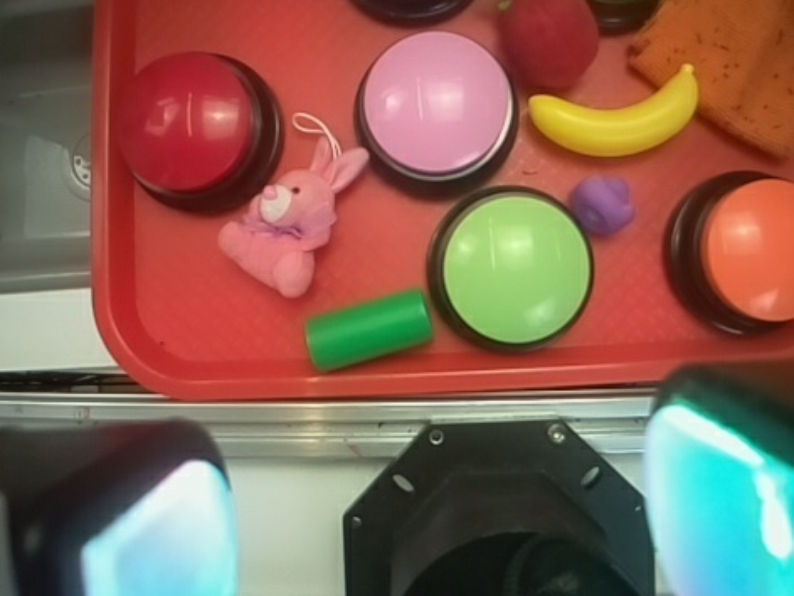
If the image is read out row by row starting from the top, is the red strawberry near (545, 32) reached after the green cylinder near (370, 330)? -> No.
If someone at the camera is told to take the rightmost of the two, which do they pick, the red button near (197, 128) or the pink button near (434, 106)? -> The pink button.
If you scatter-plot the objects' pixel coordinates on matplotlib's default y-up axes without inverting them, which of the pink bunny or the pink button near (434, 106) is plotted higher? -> The pink bunny.
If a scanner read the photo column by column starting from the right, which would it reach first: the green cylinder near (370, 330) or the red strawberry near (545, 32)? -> The red strawberry.
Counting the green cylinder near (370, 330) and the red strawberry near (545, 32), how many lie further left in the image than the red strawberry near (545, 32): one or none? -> One.
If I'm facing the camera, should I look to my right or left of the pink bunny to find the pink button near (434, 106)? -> Left.
